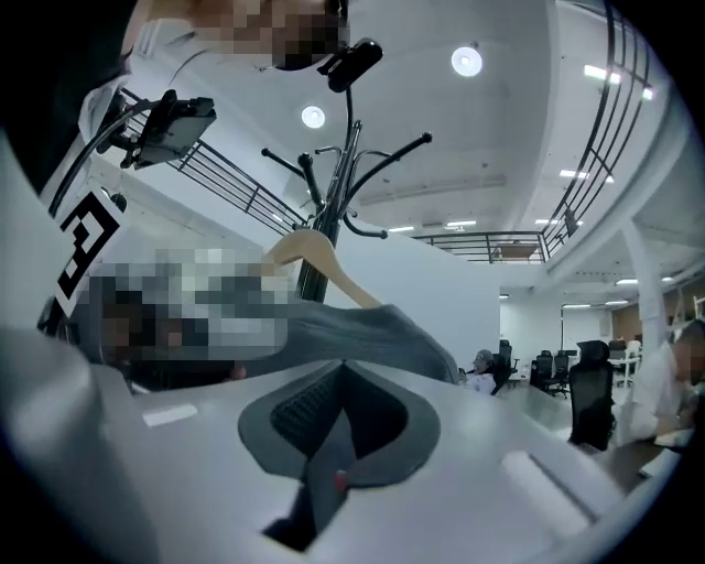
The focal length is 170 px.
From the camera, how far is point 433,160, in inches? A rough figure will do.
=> Approximately 140 in.
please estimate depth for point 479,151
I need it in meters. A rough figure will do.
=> Approximately 2.83 m.
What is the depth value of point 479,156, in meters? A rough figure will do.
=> Approximately 2.97 m.
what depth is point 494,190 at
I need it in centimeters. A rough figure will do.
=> Approximately 368 cm.
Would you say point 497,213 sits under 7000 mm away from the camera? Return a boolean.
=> True
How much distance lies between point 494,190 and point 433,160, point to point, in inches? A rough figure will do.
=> Approximately 84 in.
